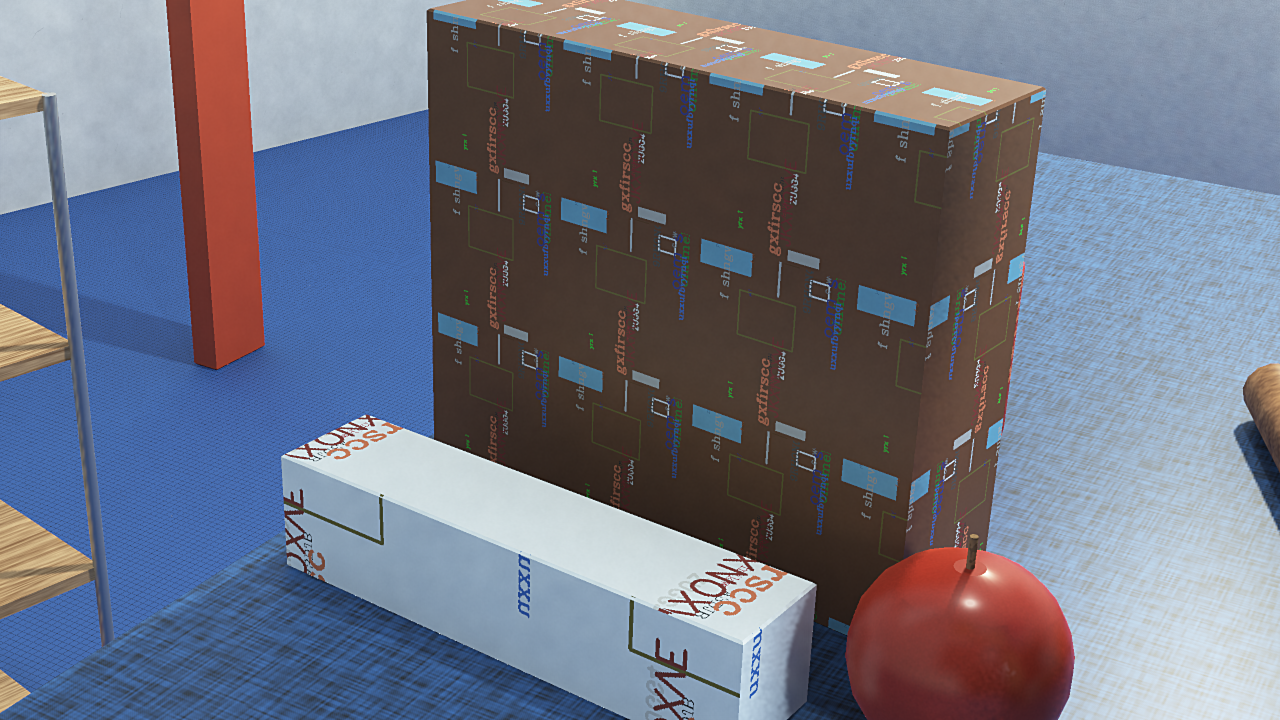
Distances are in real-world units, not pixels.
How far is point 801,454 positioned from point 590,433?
90mm

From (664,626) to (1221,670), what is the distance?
19.0 cm

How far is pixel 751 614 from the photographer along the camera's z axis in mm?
503

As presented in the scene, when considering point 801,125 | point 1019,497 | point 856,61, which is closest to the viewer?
point 801,125

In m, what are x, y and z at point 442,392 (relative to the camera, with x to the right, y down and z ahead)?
(-0.074, 0.012, 0.660)

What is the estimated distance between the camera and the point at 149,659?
0.548 meters

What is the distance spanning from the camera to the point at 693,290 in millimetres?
567

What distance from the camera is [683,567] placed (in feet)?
1.724

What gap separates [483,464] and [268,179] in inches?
133.41

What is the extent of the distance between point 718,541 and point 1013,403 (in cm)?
20.1

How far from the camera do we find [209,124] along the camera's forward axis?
9.117ft

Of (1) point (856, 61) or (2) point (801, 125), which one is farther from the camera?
(1) point (856, 61)

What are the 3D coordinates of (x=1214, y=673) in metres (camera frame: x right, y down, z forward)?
(0.184, 0.100, 0.560)

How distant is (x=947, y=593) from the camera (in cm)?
48.8

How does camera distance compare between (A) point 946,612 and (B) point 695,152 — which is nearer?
(A) point 946,612

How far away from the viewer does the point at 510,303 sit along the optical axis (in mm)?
622

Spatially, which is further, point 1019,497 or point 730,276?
point 1019,497

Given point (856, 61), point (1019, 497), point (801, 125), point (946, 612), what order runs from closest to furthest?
point (946, 612)
point (801, 125)
point (856, 61)
point (1019, 497)

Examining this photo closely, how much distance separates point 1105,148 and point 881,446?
3.501 m

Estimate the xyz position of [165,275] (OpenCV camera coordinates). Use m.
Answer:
(-0.901, -0.160, 3.319)

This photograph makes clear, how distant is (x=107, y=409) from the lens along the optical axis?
9.153 ft

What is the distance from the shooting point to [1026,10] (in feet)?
12.812

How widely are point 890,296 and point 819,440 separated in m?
0.058
